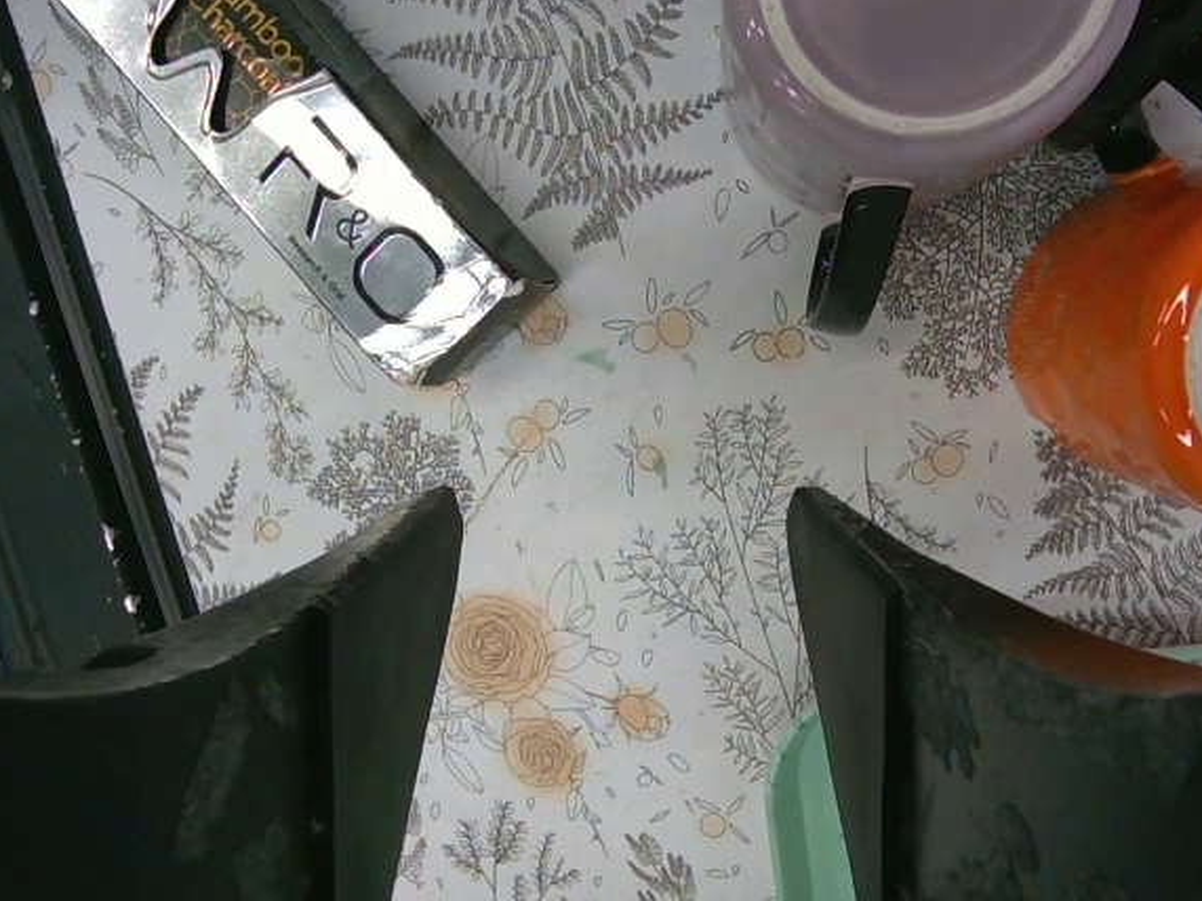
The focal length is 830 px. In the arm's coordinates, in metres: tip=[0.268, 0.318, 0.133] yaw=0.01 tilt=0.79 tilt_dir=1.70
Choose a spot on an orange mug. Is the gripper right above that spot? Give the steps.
Orange mug: at (1150, 327)
Going straight down, the gripper lands at: (670, 431)
Gap right in the picture: about 0.106 m
Gap up in the picture: about 0.033 m
Picture right, in the arm's axes = (cos(yaw), sin(yaw)) = (cos(0.01), sin(0.01)) = (1.000, 0.010)
Picture up, in the arm's axes = (-sin(yaw), cos(yaw)) = (-0.010, 1.000)
Move = gap right * picture right + gap up * picture up = 0.106 * (1.000, 0.010) + 0.033 * (-0.010, 1.000) = (0.106, 0.034) m
Target = tip + move = (0.268, 0.318) + (0.106, 0.034) = (0.374, 0.352) m
Distance to move = sqrt(0.106^2 + 0.034^2) = 0.111 m
Lined up (within 0.02 m)? 0.111 >= 0.02, so no
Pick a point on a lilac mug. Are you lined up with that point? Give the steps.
Lilac mug: at (916, 32)
Going straight down, the gripper lands at: (670, 431)
Gap right in the picture: about 0.058 m
Gap up in the picture: about 0.092 m
Picture right, in the arm's axes = (cos(yaw), sin(yaw)) = (cos(0.01), sin(0.01)) = (1.000, 0.010)
Picture up, in the arm's axes = (-sin(yaw), cos(yaw)) = (-0.010, 1.000)
Move = gap right * picture right + gap up * picture up = 0.058 * (1.000, 0.010) + 0.092 * (-0.010, 1.000) = (0.057, 0.093) m
Target = tip + move = (0.268, 0.318) + (0.057, 0.093) = (0.325, 0.411) m
Distance to move = sqrt(0.057^2 + 0.093^2) = 0.109 m
Lined up (within 0.02 m)? 0.109 >= 0.02, so no
